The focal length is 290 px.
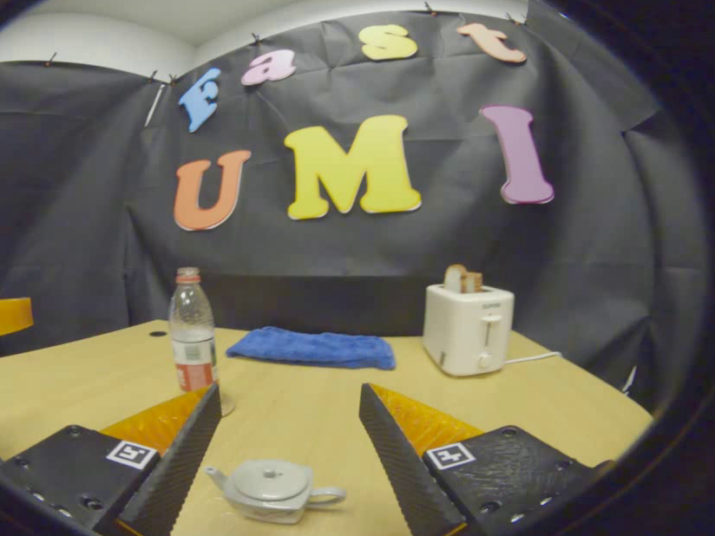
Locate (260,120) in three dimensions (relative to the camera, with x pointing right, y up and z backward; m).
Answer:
(-0.301, 0.585, -0.785)

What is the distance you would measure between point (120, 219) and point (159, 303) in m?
0.451

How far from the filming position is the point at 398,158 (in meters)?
0.676

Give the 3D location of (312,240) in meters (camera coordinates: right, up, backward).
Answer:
(-0.118, 0.083, -0.729)

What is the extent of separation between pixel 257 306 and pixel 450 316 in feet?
1.769

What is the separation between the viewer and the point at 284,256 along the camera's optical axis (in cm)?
74.1

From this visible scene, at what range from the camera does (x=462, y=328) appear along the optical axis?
1.436 ft

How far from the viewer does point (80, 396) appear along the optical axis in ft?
0.724

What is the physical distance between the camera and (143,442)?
0.058 meters

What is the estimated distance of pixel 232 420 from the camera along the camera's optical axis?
291mm

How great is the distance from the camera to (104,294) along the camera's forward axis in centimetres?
72.5

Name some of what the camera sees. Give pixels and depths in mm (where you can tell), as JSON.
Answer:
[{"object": "blue cloth", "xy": [313, 348], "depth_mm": 567}, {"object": "wooden table", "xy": [516, 382]}, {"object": "teapot", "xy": [273, 492]}, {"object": "white toaster", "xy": [469, 330], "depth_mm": 432}]

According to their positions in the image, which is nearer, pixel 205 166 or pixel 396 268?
pixel 396 268

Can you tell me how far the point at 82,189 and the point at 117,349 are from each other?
0.791 meters

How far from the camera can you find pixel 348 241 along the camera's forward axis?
2.333ft

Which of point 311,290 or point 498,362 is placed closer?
point 498,362

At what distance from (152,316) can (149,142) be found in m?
0.896

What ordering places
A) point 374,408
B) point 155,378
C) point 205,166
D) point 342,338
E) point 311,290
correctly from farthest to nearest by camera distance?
point 205,166 > point 311,290 > point 342,338 > point 155,378 > point 374,408
